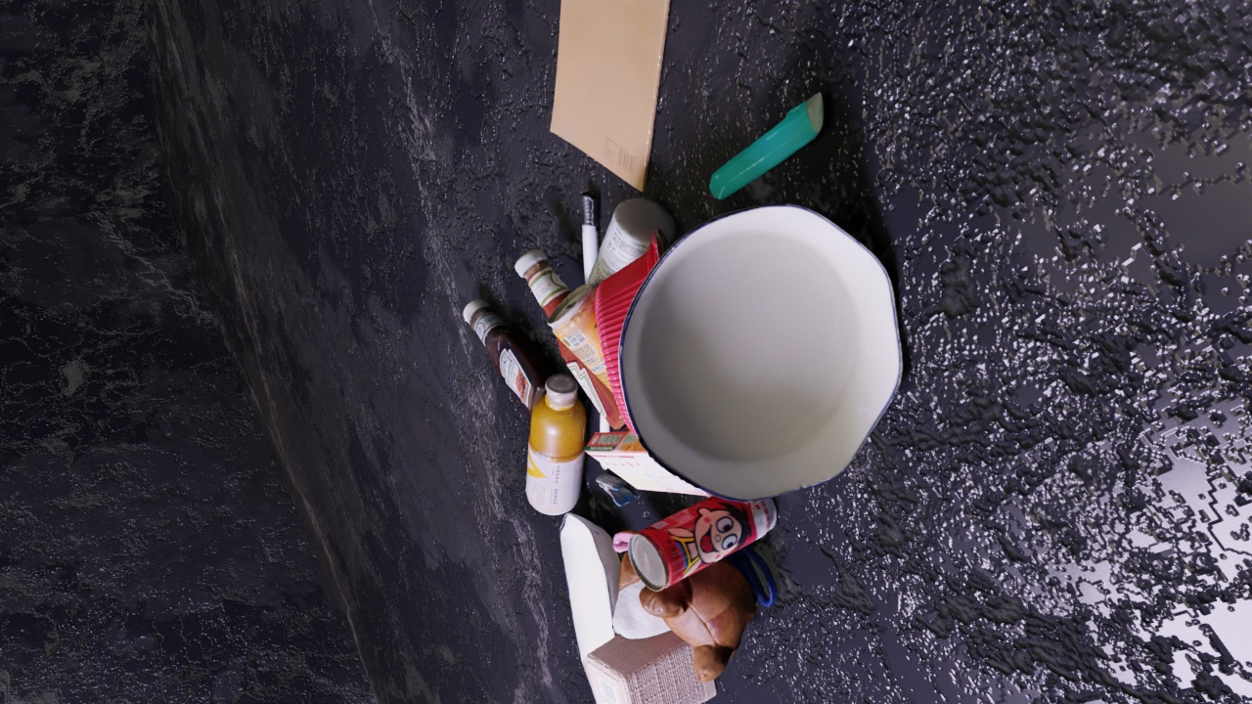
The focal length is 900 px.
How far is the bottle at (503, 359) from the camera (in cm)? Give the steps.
Endpoints: (468, 302), (542, 395)
True size: about 14.8 cm
Size in pixels = sqrt((542 - 468)^2 + (395 - 302)^2) = 119 px
Distance = focal length * true size / size in pixels = 900 * 14.8 / 119 = 111.9 cm
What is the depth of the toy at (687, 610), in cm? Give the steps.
Endpoints: (618, 605), (756, 605)
True size: about 13.6 cm
Size in pixels = 756 - 618 = 138 px
Distance = focal length * true size / size in pixels = 900 * 13.6 / 138 = 88.7 cm
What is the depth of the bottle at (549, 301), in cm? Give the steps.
Endpoints: (527, 252), (621, 428)
True size: about 20.6 cm
Size in pixels = sqrt((621 - 527)^2 + (428 - 252)^2) = 200 px
Distance = focal length * true size / size in pixels = 900 * 20.6 / 200 = 92.7 cm
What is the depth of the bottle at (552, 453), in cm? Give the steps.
Endpoints: (563, 374), (550, 515)
True size: about 16.9 cm
Size in pixels = sqrt((563 - 550)^2 + (515 - 374)^2) = 142 px
Distance = focal length * true size / size in pixels = 900 * 16.9 / 142 = 107.1 cm
